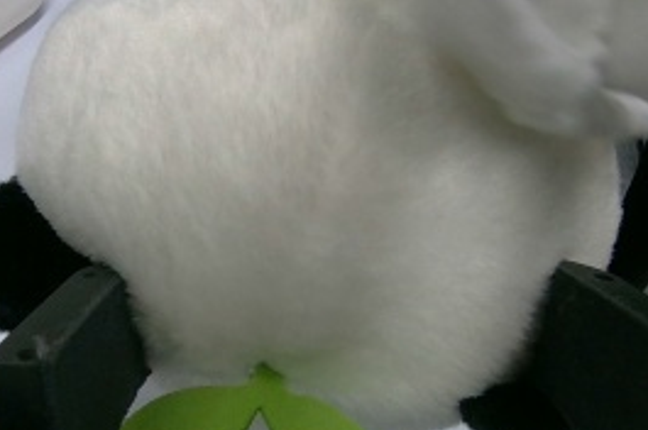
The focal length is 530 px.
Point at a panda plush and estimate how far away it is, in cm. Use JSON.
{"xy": [277, 160], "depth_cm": 9.1}
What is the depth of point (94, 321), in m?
0.08
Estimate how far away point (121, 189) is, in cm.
8.1
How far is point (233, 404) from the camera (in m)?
0.09
